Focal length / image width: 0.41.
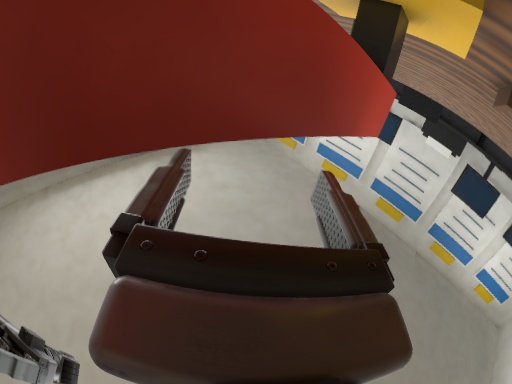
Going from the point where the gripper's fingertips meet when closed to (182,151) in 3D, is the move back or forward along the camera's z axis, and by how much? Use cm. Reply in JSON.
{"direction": "back", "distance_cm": 2.0}

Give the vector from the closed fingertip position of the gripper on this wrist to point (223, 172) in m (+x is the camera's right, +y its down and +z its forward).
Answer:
(-0.649, -0.378, 3.972)

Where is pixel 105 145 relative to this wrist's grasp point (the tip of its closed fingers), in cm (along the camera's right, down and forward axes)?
(-2.4, 0.5, -12.5)

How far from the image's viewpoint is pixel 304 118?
0.203 feet

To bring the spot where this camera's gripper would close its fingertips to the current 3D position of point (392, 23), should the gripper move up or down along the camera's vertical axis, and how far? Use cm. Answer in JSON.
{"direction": "up", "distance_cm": 9.5}

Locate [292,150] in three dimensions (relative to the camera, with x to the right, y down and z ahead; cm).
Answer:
(90.5, -102.9, 504.8)

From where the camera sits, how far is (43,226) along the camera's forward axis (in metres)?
2.12

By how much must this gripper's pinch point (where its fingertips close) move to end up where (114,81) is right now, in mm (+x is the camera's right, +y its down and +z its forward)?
(-20, -4, -130)

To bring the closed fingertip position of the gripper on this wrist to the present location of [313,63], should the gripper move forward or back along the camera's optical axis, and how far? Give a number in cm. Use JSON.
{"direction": "back", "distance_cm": 10.4}

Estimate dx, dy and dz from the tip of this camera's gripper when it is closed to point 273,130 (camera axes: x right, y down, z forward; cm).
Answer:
(0.6, -0.5, -9.8)

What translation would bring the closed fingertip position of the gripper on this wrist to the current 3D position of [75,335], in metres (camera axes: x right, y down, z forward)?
(-2.000, 1.603, 1.129)

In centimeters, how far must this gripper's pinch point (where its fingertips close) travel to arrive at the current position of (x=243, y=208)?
329.8

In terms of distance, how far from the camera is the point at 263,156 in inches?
194.18

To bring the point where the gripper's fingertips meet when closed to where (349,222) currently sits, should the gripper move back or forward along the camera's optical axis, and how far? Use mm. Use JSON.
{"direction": "back", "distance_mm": 50}

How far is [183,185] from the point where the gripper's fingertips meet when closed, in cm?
5.2

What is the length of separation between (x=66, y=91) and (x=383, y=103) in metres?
0.15

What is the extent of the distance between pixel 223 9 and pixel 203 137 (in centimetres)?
2.6

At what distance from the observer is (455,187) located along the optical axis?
1801mm

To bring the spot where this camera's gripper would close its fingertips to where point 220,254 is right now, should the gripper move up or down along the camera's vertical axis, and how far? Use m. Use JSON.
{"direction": "down", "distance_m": 0.032}

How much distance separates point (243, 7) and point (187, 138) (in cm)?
2.8
